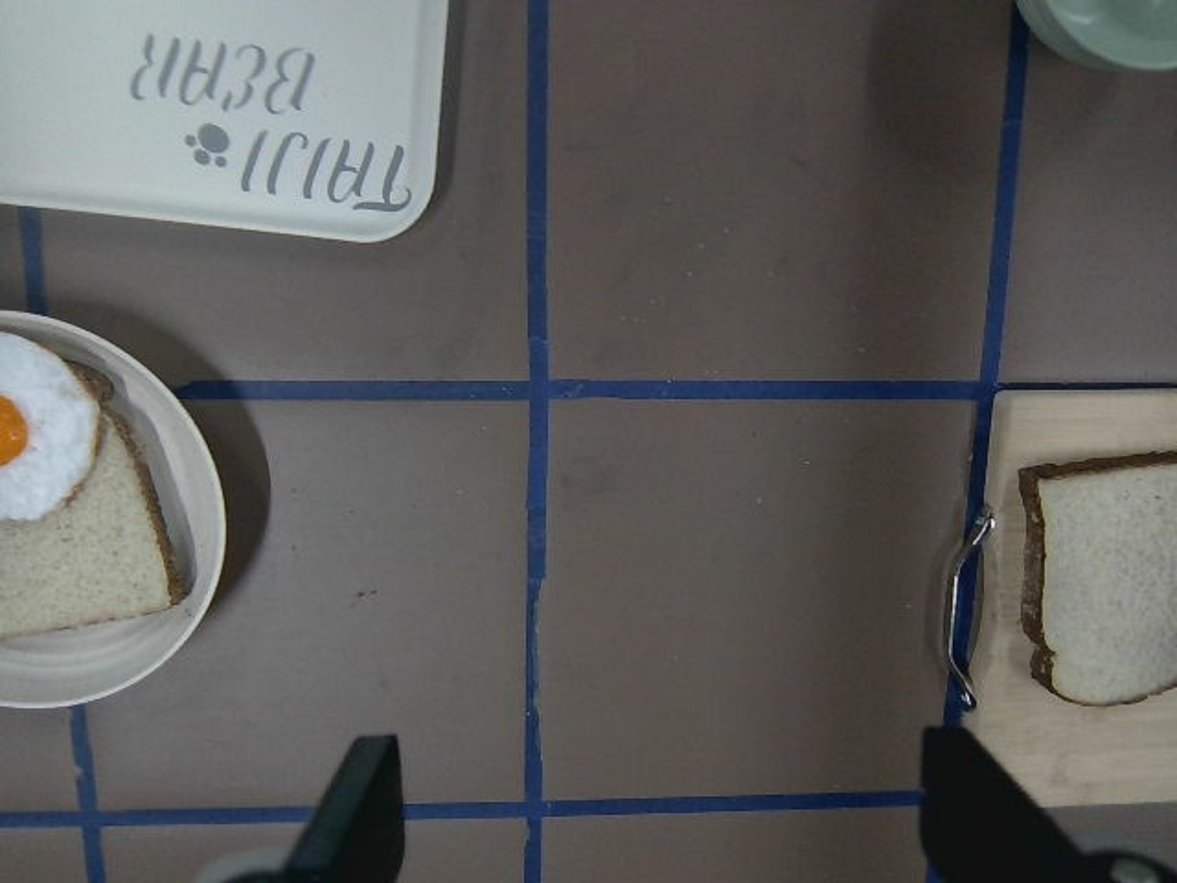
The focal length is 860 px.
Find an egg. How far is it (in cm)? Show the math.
Position in the image: (46, 405)
Edge pixels: (49, 352), (49, 512)
Size in pixels = 512 - 352 = 160 px
Real size ≈ 7.7 cm
Depth = focal length × real size / size in pixels = 860 × 7.7 / 160 = 41.4 cm
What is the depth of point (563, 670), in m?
0.468
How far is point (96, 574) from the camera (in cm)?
42.3
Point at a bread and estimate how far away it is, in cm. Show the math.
Position in the image: (1100, 516)
Edge pixels: (1097, 458), (1097, 705)
Size in pixels = 705 - 458 = 247 px
Real size ≈ 13.5 cm
Depth = focal length × real size / size in pixels = 860 × 13.5 / 247 = 47.0 cm
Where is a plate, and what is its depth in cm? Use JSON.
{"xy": [260, 114], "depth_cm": 40.4}
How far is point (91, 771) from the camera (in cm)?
46.4
